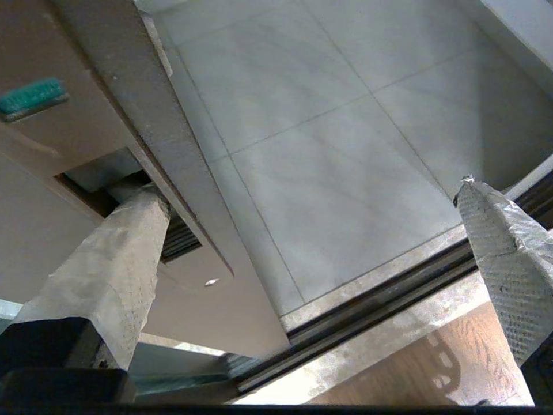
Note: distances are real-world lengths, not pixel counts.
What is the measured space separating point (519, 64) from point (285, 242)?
3.688 feet

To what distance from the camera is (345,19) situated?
147.8 centimetres

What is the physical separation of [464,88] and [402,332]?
35.70 inches

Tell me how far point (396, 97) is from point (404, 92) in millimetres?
39

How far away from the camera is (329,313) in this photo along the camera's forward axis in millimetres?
1153

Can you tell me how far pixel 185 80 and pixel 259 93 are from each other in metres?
0.29

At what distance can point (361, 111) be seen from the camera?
1.35 meters

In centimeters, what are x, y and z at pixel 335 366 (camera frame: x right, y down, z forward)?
(17.5, 47.2, 109.7)

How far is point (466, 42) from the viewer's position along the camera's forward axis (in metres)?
1.42

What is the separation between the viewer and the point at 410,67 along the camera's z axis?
139.8 centimetres

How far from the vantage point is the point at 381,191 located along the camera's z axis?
126.7 centimetres

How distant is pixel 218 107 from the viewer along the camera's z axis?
4.543 ft

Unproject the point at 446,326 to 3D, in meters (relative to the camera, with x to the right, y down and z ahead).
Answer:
(0.511, 0.357, 1.105)

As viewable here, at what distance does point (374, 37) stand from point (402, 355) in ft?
3.79

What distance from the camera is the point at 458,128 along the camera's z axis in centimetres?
132.0

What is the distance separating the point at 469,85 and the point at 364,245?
73.2 cm

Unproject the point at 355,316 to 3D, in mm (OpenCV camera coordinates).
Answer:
(243, 339, 1151)

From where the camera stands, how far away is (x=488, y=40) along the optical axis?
1430mm
